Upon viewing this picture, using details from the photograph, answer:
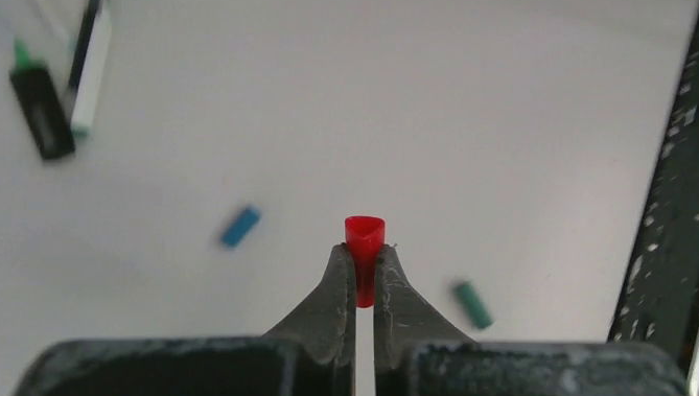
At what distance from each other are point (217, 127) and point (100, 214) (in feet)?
0.336

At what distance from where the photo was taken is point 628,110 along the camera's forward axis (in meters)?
0.304

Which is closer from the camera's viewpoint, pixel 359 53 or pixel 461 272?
pixel 461 272

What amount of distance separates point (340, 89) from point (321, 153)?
50 millimetres

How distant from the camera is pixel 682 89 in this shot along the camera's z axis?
301 mm

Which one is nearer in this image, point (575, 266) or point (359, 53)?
point (575, 266)

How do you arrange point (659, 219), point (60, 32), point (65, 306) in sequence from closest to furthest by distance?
1. point (659, 219)
2. point (65, 306)
3. point (60, 32)

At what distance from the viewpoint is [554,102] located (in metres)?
0.310

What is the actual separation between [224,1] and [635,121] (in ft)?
1.036

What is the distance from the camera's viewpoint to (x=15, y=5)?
36.7cm

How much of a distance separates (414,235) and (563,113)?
0.137 metres

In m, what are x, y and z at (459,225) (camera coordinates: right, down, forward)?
(0.075, 0.018, 0.300)

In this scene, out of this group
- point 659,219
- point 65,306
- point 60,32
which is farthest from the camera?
point 60,32

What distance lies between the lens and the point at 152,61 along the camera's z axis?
347 mm

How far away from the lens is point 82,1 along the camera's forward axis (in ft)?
1.190

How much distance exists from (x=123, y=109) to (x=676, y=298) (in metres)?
0.405

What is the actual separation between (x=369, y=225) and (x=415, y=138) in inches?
7.43

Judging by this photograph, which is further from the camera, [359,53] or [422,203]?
[359,53]

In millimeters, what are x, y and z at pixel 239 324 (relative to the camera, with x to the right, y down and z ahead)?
(-73, 84, 301)

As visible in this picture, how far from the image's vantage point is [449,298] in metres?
0.291

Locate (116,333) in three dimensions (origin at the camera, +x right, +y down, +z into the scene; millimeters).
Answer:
(-156, 92, 308)

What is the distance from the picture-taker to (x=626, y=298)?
0.280 metres

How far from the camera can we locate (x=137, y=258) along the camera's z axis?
1.040 feet
